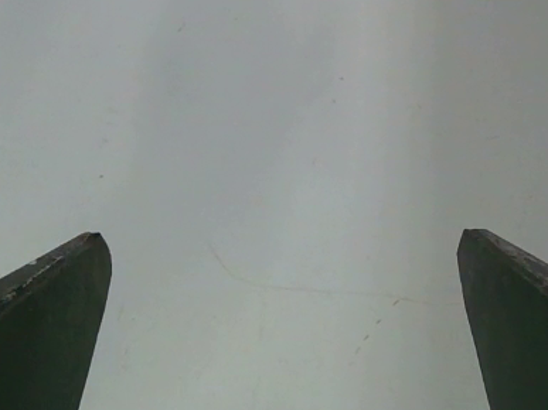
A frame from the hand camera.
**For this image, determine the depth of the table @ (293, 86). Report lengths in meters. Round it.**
0.51 meters

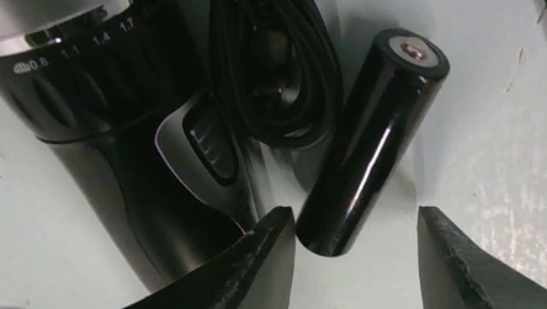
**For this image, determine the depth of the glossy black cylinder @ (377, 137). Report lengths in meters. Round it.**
0.12 meters

